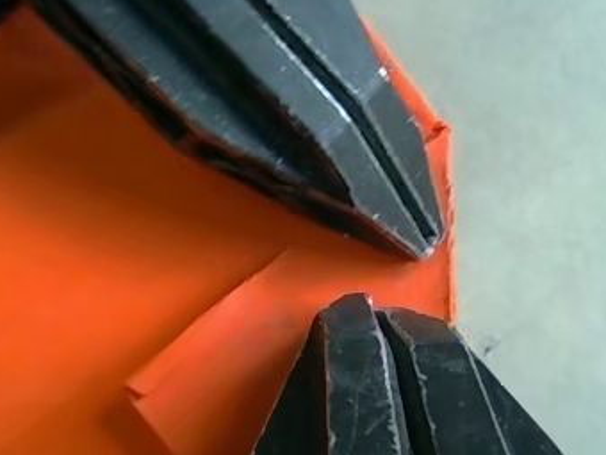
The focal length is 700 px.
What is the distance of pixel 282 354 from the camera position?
102 millimetres

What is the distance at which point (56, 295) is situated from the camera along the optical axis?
0.106 metres

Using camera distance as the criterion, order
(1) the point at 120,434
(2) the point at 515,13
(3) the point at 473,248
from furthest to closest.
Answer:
(2) the point at 515,13 → (3) the point at 473,248 → (1) the point at 120,434

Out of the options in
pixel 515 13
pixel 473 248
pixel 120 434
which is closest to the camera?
pixel 120 434

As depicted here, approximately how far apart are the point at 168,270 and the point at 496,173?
0.195 ft

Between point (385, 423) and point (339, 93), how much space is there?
0.051 meters

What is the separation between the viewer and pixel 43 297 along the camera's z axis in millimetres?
106

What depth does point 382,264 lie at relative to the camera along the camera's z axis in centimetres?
11.3

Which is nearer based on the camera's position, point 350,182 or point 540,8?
point 350,182

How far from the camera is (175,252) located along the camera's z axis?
11.0 centimetres

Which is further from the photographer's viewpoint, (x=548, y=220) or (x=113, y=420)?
(x=548, y=220)

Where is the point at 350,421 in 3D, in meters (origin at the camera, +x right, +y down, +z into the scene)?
(0.005, 0.019, 0.067)

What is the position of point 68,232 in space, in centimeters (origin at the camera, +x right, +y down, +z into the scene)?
(-3.7, 0.1, 11.1)

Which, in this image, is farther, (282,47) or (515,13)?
(515,13)

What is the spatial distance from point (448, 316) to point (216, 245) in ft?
0.125

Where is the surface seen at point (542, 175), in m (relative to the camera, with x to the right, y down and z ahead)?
(0.043, -0.009, 0.123)

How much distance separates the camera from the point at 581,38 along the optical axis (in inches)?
5.46

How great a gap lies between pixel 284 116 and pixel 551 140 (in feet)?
0.184

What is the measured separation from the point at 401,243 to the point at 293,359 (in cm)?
2.5

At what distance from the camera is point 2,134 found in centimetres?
11.7

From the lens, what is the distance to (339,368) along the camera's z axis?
75 mm

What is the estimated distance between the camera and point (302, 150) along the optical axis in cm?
10.1
